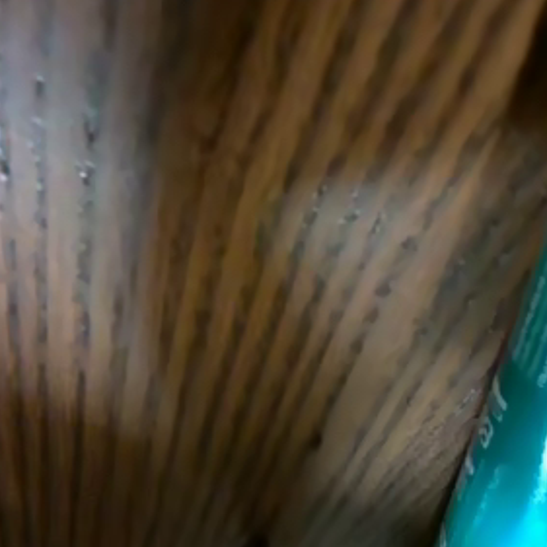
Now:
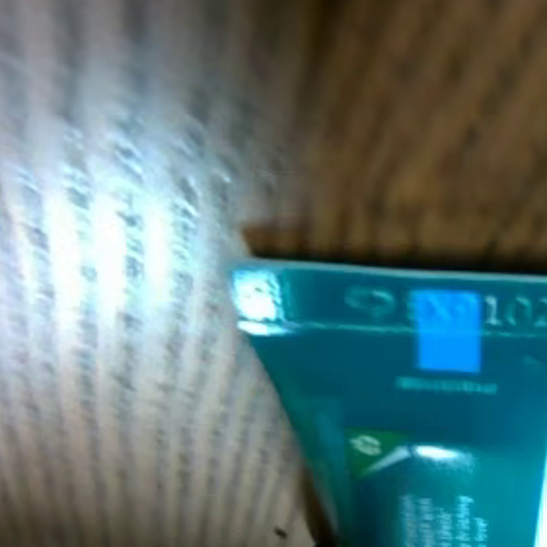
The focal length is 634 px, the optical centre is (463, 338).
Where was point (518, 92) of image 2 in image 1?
out of view
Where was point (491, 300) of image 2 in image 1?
moved
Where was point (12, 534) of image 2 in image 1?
out of view
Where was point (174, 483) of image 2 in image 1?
[187, 335]
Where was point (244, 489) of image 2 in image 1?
[278, 352]
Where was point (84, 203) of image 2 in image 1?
out of view
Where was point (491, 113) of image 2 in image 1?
out of view
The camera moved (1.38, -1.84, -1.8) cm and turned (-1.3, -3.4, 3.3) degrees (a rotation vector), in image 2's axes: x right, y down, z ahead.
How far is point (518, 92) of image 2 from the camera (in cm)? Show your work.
Match in image 1: out of view, so can't triangulate
Depth by eye ≈ 4.0 cm
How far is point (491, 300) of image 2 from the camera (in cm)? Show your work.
Match in image 1: it moved, so can't triangulate
Depth by eye ≈ 5.0 cm
